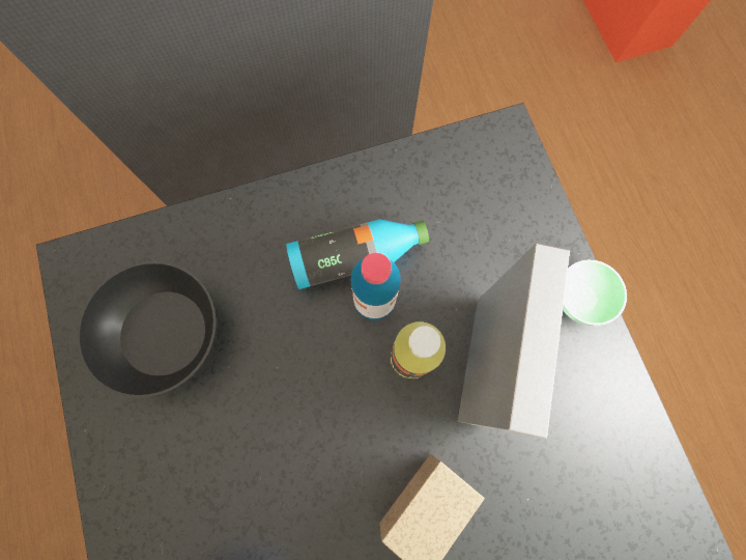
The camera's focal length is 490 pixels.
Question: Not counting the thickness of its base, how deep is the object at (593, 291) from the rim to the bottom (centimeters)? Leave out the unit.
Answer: 3.3

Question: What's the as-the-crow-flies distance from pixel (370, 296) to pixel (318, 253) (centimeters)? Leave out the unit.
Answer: 11.0

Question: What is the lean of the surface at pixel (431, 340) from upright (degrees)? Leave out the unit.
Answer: 90

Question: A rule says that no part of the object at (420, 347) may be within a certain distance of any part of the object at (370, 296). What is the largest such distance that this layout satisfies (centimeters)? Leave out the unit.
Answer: 3.4

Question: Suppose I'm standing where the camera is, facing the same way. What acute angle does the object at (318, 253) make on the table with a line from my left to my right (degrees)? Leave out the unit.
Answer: 16

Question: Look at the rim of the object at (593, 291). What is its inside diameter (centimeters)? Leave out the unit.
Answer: 7.9

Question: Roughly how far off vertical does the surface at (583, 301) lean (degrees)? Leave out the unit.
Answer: 90

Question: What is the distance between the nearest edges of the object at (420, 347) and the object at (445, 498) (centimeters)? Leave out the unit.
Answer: 9.2

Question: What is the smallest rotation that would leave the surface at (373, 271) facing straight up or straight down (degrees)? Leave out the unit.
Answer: 0

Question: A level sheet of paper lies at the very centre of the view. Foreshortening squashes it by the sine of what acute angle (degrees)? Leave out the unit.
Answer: 75

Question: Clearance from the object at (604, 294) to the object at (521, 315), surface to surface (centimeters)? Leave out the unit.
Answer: 6.7

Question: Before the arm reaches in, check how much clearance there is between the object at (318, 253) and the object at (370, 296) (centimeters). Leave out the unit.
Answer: 0.6

